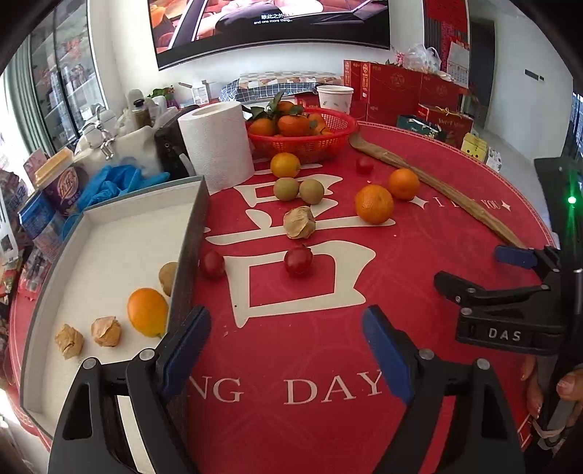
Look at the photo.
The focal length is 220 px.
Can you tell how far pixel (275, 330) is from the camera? 5.8 inches
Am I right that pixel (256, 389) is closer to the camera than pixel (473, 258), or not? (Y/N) Y
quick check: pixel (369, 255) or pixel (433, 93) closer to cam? pixel (369, 255)
